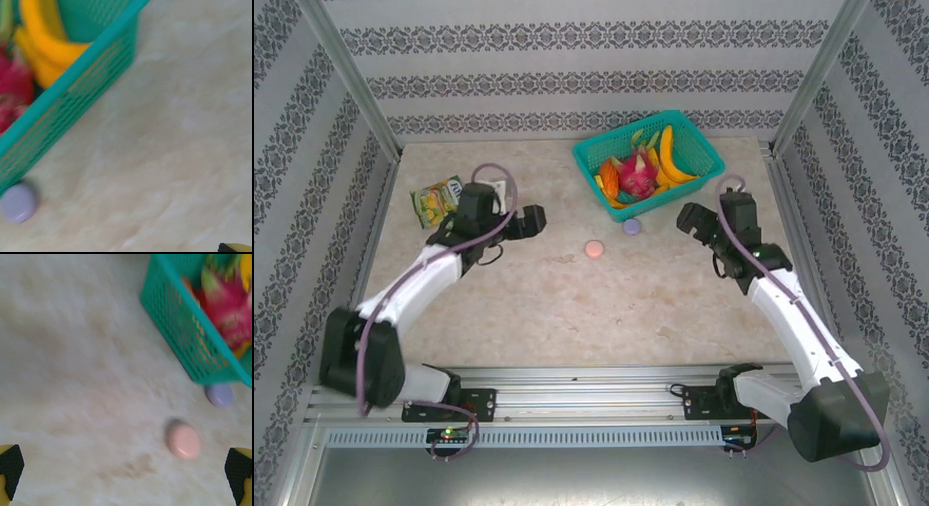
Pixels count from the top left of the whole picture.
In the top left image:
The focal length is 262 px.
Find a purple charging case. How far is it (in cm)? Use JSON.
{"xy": [18, 202], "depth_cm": 32.2}
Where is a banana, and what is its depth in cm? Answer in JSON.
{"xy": [44, 37], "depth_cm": 33.8}
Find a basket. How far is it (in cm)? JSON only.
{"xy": [50, 129], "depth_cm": 31.1}
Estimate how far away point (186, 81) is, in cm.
32.1
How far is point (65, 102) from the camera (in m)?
0.290
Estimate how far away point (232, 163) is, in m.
0.270
